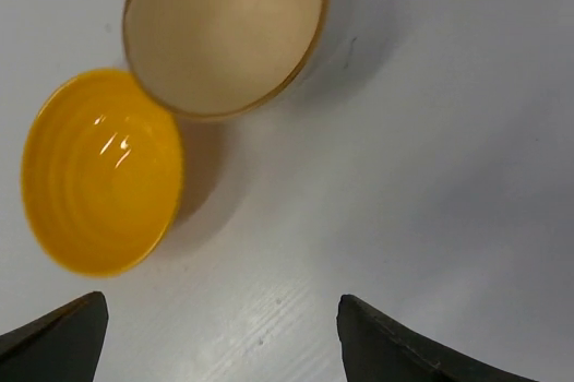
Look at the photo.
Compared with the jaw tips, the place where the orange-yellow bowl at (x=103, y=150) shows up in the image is higher.
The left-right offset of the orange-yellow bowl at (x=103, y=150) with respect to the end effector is 87 millimetres to the left.
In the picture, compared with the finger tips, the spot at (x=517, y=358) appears lower.
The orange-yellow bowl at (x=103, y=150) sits 296 millimetres from the camera.
